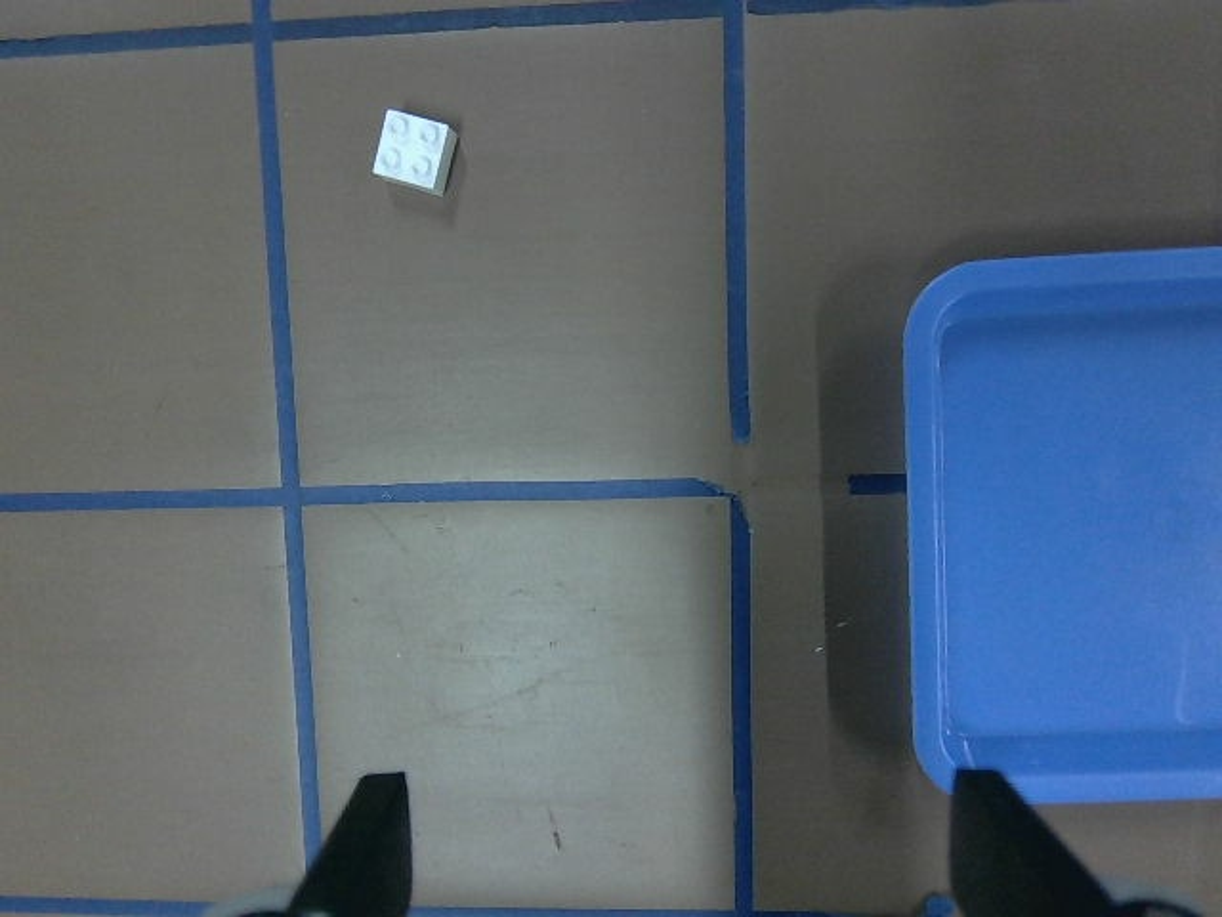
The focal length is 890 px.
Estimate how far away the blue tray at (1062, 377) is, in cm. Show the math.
True size: about 26.3 cm
Edge pixels: (1063, 258), (1063, 801)
Size in the image = 801 - 258 = 543 px
Depth = focal length * true size / size in the image = 890 * 26.3 / 543 = 43.1 cm
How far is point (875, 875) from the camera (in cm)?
47.8
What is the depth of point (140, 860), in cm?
50.8
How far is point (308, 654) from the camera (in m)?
0.489
